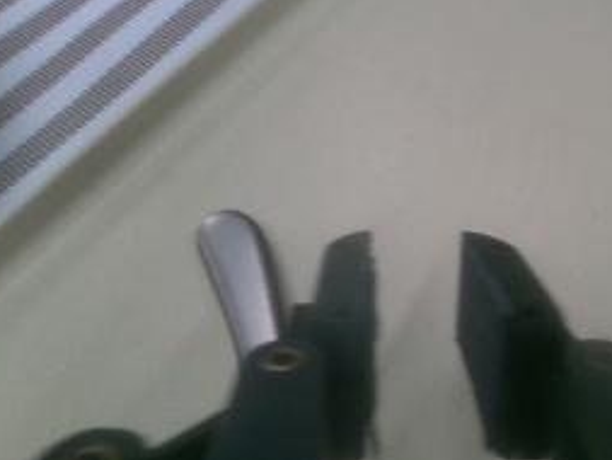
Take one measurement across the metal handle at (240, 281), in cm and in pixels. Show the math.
Physical span ≈ 1.8 cm
Edges: (212, 291), (274, 269)
Span in pixels = √((274 - 212)² + (291 - 269)²) = 66 px
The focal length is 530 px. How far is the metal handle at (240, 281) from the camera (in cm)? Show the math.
Distance from the camera = focal length × physical span / span in pixels = 530 × 1.8 / 66 = 14.5 cm
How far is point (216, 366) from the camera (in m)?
0.14
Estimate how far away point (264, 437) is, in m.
0.06
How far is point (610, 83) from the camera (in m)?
0.18
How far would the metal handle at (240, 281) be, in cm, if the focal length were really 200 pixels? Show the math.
Distance from the camera = focal length × physical span / span in pixels = 200 × 1.8 / 66 = 5.5 cm
